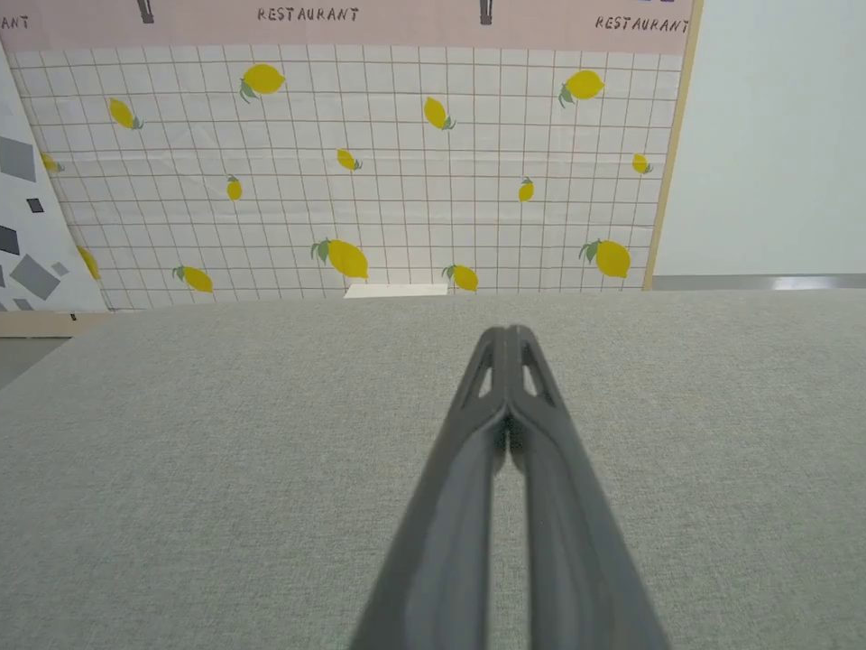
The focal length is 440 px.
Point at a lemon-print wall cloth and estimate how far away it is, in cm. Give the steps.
Pixel: (299, 170)
Edge pixels: (51, 171), (667, 153)
Span in the image = √((667 - 51)² + (171 - 153)²) = 616 px
Physical span ≈ 127.6 cm
Distance from the camera = focal length × physical span / span in the image = 440 × 127.6 / 616 = 91.1 cm
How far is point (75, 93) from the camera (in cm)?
81.0
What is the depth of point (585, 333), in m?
0.415
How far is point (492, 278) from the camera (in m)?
1.039
